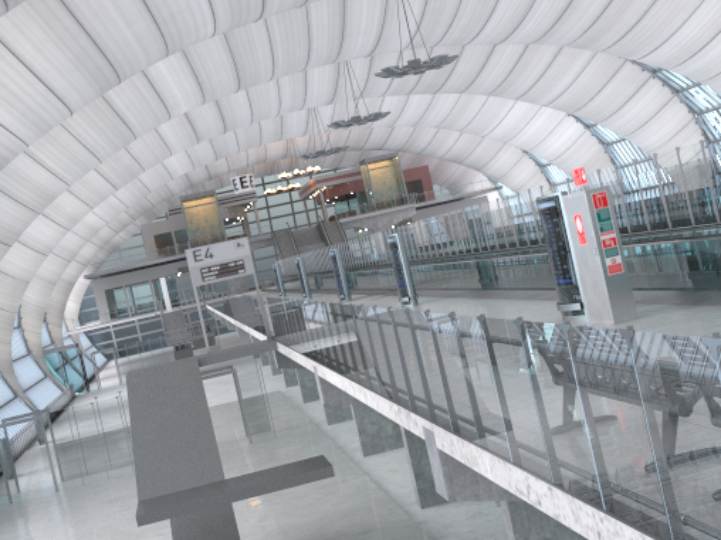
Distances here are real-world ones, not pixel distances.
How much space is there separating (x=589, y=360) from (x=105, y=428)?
45226 mm

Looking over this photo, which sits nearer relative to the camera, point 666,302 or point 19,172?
point 666,302

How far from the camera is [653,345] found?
5568mm

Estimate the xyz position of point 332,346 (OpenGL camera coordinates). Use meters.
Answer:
(-0.39, -1.10, -18.27)

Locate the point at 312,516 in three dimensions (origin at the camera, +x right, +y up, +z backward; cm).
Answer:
(-124, -654, -3369)

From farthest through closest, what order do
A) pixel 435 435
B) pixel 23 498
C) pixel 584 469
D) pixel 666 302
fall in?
pixel 23 498
pixel 666 302
pixel 435 435
pixel 584 469

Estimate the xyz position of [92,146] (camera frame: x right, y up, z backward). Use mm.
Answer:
(-13110, 6086, -62603)

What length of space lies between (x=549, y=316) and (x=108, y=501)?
28224mm

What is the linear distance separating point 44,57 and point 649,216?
26.4 metres

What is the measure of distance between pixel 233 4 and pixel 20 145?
9.23 m

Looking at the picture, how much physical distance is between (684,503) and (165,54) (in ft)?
145

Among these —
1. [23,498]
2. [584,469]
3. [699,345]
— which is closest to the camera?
[699,345]

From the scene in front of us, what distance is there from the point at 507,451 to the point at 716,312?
7.21 meters

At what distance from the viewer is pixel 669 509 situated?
585 cm

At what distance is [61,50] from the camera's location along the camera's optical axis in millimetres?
42486

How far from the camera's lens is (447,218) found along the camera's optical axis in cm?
3760

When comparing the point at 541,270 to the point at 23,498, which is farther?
the point at 23,498

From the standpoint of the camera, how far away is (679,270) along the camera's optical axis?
17.2m

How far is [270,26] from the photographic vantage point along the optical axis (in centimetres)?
6060

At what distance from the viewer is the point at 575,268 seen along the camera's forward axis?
1802 centimetres

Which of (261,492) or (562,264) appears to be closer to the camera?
(562,264)

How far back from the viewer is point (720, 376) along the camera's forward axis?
4.92 meters

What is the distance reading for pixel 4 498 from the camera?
49.4 metres
